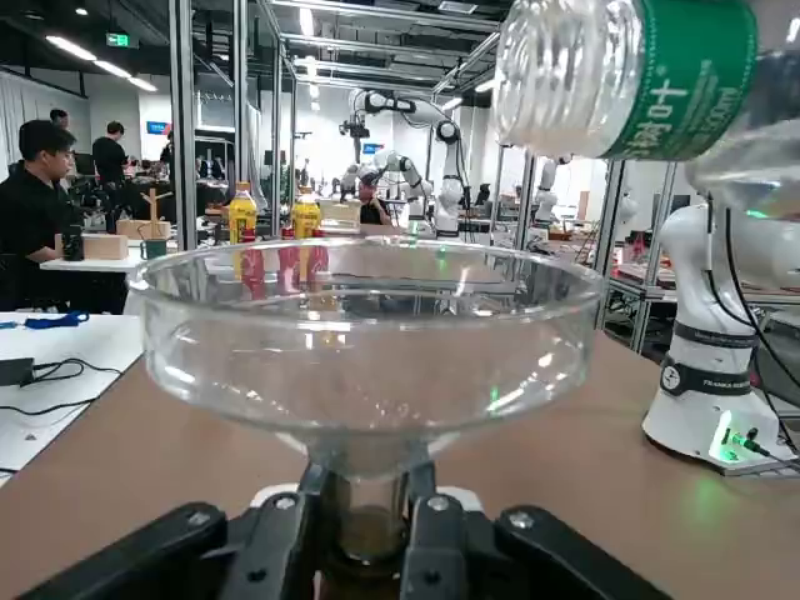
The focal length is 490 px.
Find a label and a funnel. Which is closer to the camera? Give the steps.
Label: at (701, 43), depth ≈ 17.9 cm
Funnel: at (368, 349), depth ≈ 9.1 cm
Comparison: 9.1 < 17.9
Answer: funnel
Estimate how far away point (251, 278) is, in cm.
17.7
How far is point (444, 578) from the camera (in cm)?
7.7
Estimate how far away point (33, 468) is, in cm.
62.1
